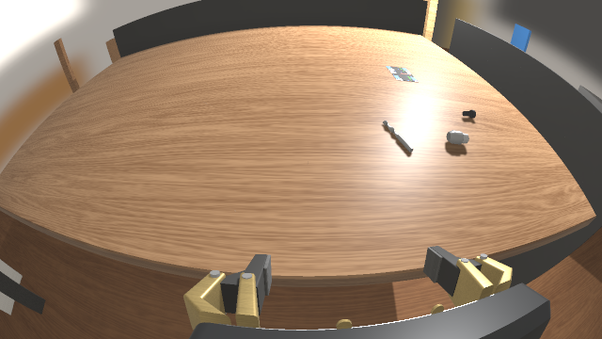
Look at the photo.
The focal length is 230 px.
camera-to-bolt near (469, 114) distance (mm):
338
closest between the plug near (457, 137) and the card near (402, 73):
plug
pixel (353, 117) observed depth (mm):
337
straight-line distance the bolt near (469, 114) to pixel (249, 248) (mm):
419
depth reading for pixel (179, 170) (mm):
266
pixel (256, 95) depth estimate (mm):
396
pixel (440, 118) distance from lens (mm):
340
